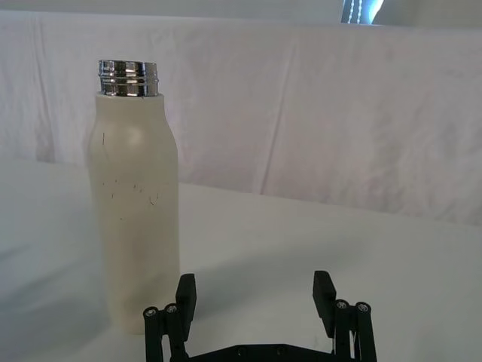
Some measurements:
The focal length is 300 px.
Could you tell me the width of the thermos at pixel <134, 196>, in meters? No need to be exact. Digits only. 0.06
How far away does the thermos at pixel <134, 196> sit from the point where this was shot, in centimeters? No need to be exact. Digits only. 21
